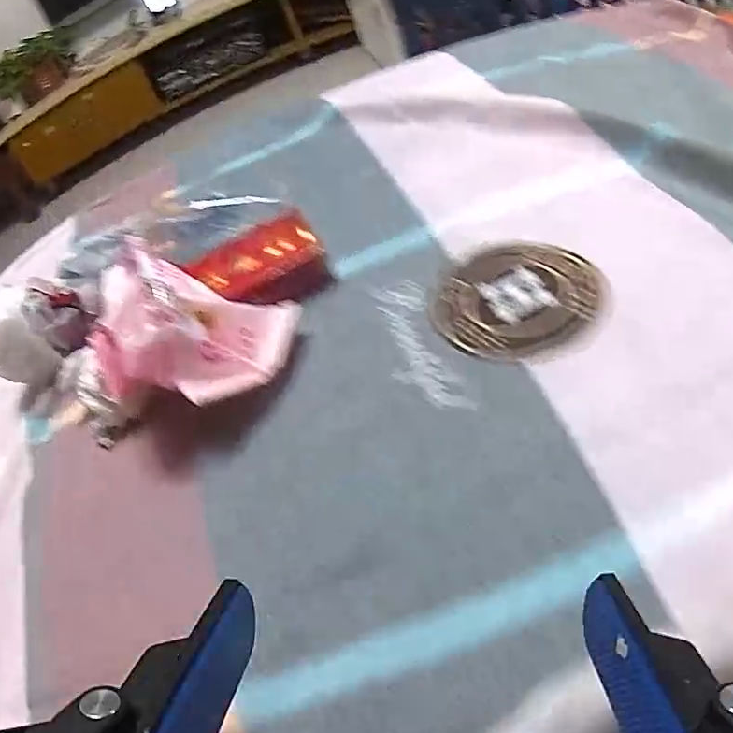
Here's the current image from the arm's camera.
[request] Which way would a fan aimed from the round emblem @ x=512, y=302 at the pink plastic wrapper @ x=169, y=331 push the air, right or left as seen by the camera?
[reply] left
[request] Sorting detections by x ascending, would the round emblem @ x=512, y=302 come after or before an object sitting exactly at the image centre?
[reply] after
